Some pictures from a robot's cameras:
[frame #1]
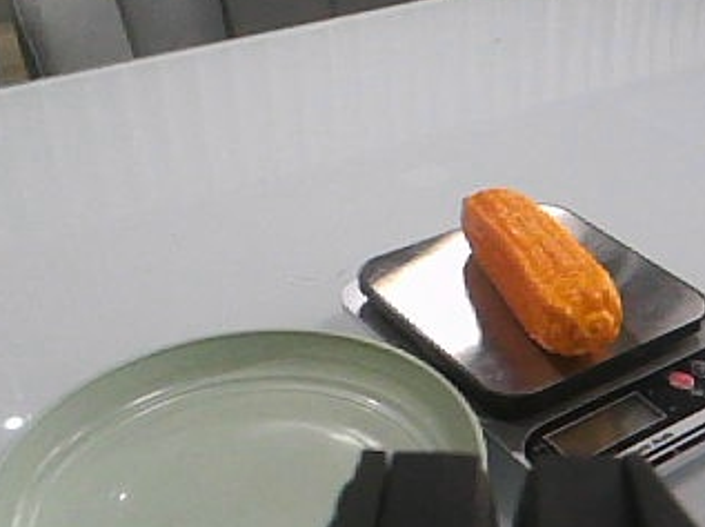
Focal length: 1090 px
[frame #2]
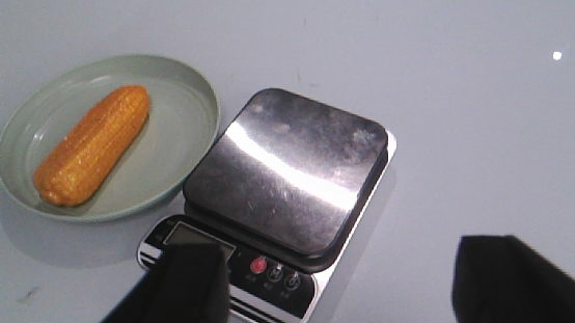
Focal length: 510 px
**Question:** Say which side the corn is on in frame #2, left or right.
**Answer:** Left

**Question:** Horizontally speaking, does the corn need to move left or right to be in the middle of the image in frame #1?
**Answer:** Left

